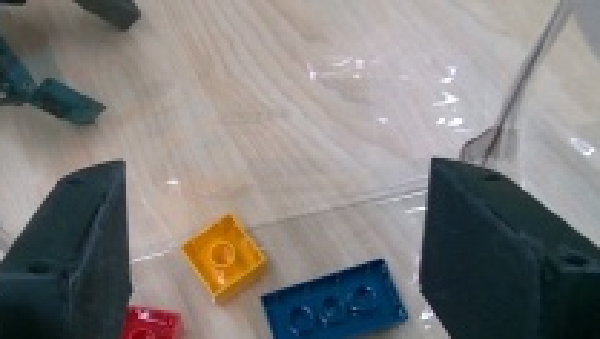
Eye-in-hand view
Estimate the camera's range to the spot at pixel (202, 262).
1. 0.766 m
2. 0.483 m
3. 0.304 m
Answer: 3
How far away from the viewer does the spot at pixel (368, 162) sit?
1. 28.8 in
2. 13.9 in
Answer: 2
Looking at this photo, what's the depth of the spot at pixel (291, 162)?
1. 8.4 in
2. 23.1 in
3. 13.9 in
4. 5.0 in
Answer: 3
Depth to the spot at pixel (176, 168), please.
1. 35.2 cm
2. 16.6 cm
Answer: 1
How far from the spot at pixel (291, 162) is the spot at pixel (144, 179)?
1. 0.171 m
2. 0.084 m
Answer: 2
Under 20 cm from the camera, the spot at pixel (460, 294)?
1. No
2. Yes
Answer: 2
